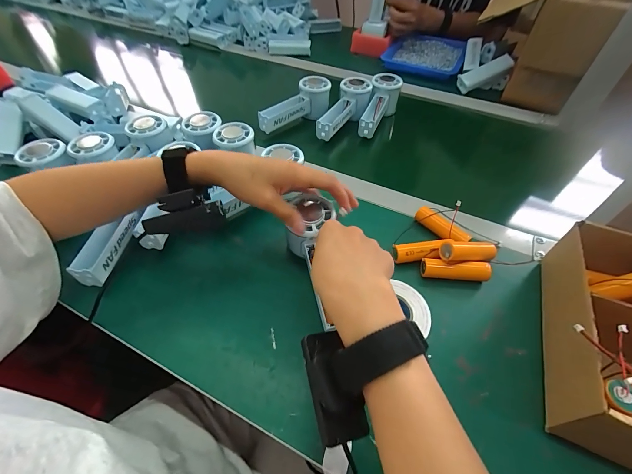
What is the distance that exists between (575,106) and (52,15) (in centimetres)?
145.0

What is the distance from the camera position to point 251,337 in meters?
0.31

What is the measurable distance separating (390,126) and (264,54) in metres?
0.39

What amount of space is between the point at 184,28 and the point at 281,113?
474 millimetres

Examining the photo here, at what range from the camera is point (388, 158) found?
870mm

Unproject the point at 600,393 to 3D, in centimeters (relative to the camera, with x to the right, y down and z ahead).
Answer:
(20.0, 11.0, 21.4)

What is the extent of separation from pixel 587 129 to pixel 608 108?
0.133 ft

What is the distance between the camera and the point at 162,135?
44.2cm

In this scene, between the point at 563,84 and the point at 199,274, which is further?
the point at 563,84

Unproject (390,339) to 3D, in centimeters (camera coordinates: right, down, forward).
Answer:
(4.3, 6.0, 17.7)

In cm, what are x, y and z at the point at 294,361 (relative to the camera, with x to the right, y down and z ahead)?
(-2.0, 11.9, 29.2)

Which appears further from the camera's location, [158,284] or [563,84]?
[563,84]

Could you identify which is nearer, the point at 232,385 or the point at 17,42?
the point at 232,385

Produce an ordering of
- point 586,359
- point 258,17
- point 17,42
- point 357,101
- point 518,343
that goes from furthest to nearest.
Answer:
1. point 17,42
2. point 258,17
3. point 357,101
4. point 518,343
5. point 586,359

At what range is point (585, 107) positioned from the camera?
0.52 meters

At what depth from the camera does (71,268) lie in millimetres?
305

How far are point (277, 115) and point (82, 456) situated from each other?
478 millimetres

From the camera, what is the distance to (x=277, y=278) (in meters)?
0.36

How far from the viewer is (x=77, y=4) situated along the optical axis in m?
0.92

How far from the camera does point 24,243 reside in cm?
27.0

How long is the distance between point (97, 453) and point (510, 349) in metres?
0.35

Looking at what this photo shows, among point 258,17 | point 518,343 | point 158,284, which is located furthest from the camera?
point 258,17

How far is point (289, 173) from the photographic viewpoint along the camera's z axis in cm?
29.6
